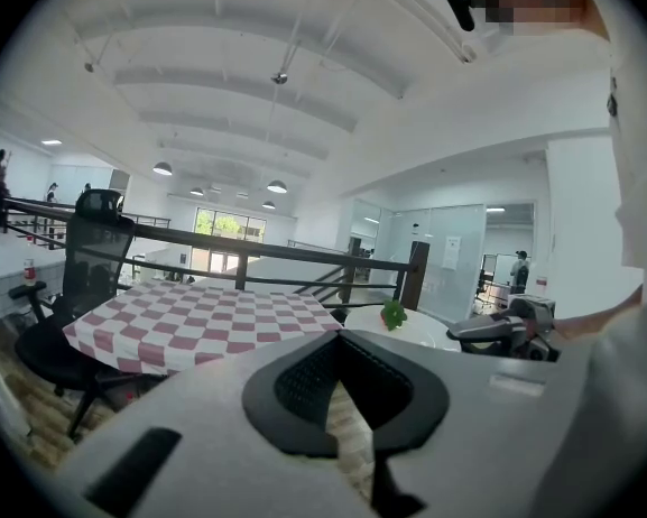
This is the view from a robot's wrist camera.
The depth of the spot at (444,298) exceeds that of the spot at (440,160) by 1.68 m.
The spot at (353,273) sits deeper in the scene than the tabletop near (195,325), by 2.65 m.
The spot at (269,310) sits 0.82 m from the camera.
